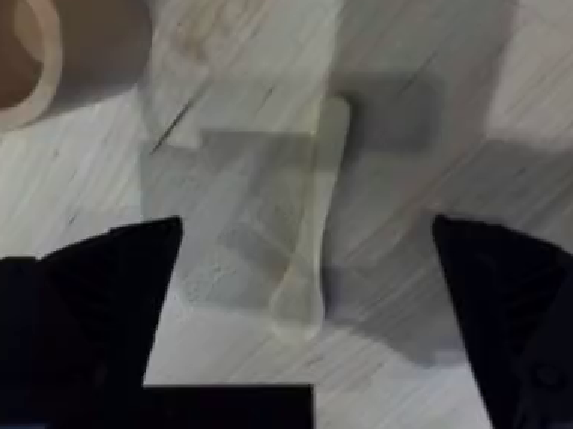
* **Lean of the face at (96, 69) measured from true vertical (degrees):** 1°
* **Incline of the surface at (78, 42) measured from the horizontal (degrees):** 89°
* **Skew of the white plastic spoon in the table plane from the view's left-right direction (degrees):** 85°
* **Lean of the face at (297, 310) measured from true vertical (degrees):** 83°
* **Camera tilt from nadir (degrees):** 25°
